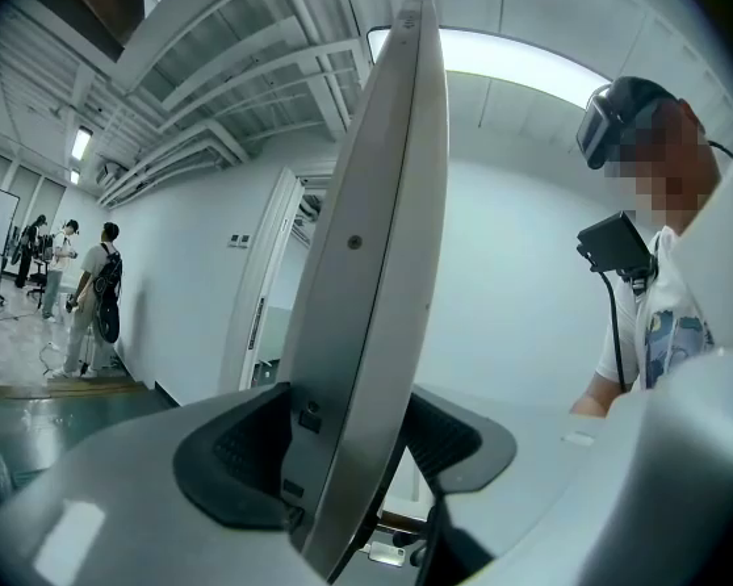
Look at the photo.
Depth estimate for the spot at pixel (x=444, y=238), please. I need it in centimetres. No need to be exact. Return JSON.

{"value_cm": 92}

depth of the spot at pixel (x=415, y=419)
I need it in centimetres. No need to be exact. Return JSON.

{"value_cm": 7}

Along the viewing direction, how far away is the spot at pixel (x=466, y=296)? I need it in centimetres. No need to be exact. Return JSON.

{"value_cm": 87}

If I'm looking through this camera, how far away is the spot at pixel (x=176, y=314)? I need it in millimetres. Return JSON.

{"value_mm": 1226}

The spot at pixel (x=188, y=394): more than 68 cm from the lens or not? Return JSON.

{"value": true}

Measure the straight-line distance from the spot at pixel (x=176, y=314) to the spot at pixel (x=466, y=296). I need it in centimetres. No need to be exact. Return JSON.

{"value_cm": 207}

